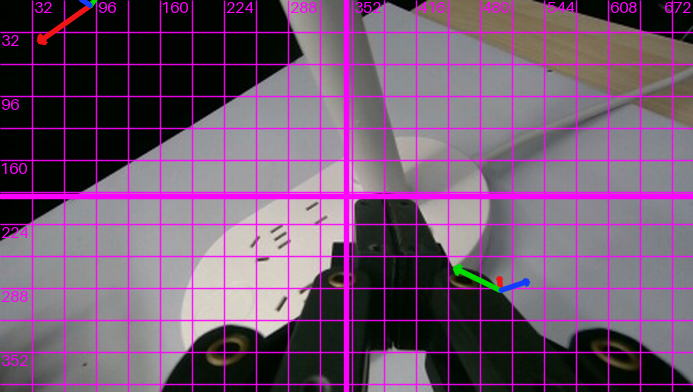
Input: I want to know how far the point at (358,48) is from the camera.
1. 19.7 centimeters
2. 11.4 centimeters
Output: 2. 11.4 centimeters
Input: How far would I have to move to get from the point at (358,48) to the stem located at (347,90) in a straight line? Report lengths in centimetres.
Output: 1.5 centimeters
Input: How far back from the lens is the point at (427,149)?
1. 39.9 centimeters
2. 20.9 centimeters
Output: 2. 20.9 centimeters
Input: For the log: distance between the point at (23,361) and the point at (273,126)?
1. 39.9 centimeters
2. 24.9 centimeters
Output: 2. 24.9 centimeters
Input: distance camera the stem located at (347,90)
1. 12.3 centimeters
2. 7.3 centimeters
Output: 1. 12.3 centimeters
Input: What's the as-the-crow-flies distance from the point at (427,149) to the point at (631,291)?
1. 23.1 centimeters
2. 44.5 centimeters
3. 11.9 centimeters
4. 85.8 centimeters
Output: 3. 11.9 centimeters
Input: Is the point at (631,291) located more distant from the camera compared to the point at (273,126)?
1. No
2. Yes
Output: 1. No
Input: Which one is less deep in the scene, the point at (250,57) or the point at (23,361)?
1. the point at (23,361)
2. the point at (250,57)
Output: 1. the point at (23,361)
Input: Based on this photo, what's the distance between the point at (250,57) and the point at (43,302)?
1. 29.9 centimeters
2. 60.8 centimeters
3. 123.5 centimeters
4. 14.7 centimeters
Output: 1. 29.9 centimeters
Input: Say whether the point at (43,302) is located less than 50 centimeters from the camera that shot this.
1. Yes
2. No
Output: 1. Yes
